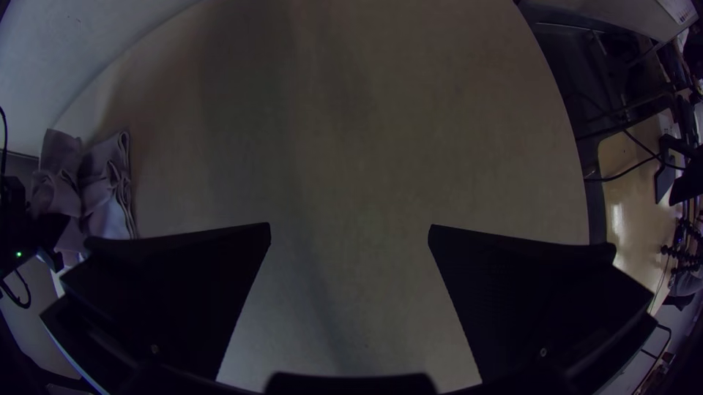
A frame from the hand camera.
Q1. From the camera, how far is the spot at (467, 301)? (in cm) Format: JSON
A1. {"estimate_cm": 7}

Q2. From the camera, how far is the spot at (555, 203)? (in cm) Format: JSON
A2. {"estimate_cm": 20}

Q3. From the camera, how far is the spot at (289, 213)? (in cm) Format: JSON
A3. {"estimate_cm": 22}

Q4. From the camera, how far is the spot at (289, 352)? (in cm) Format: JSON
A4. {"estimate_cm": 21}

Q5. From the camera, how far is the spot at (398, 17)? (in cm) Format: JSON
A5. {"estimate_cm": 24}

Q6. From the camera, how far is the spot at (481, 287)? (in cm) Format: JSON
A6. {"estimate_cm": 7}

